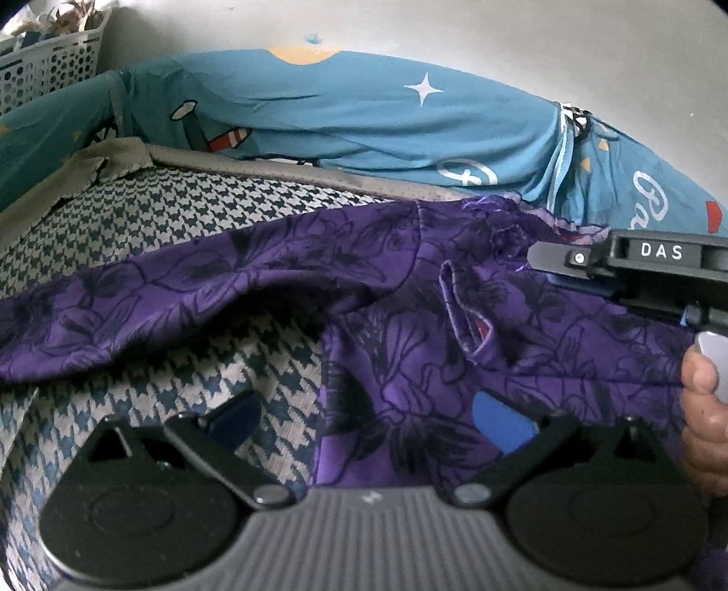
[request] What's the distance to the surface at (169, 428) from the camera position?
[reply] 8.0 cm
[request] Say which is nearer to the lens: the surface at (248, 488) or the surface at (518, 248).
[reply] the surface at (248, 488)
[request] distance camera the surface at (567, 324)
[reply] 25.6 cm
[request] the depth at the surface at (475, 193)?
[reply] 39.9 cm
[request] Depth estimate for the surface at (508, 230), please.
[reply] 31.9 cm
[request] Give me the depth of the surface at (352, 104).
[reply] 38.8 cm
[request] distance the surface at (169, 428) and the surface at (567, 324)
[reply] 29.1 cm
